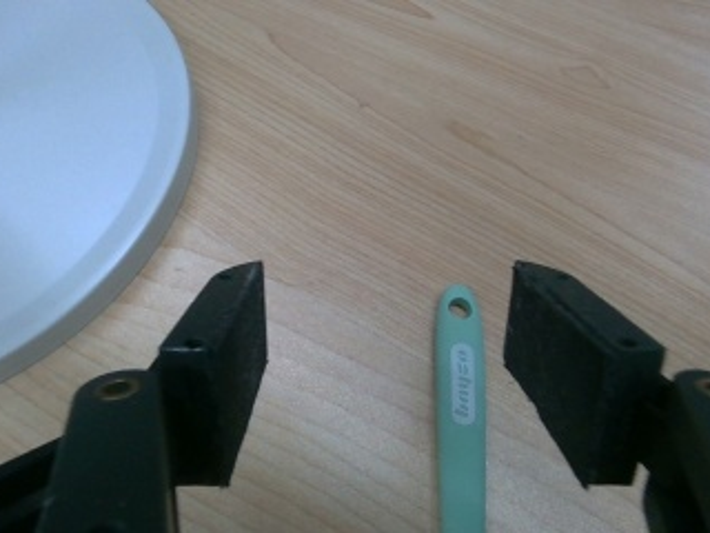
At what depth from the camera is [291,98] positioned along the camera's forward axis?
0.199 m

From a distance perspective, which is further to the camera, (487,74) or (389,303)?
(487,74)

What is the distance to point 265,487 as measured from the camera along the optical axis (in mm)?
139

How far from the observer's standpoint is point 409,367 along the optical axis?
15.5 cm

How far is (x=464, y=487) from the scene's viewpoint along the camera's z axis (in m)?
0.136

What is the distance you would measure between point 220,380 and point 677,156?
0.203 m

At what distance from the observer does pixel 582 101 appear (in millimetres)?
204

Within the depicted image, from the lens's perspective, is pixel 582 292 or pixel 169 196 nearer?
pixel 582 292

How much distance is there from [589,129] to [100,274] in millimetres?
192

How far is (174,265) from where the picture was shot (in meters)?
0.166

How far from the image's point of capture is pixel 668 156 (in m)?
0.194

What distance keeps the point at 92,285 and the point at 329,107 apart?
0.112m

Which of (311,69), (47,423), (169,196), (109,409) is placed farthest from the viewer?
(311,69)

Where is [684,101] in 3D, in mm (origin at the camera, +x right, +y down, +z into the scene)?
(141, -71, 207)

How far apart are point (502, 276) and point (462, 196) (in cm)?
3.4

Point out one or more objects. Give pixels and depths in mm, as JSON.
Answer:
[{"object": "wooden table", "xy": [544, 134], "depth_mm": 196}]

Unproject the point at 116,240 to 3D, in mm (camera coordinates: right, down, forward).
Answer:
(-78, -8, 156)

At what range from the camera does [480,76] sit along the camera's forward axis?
0.208m
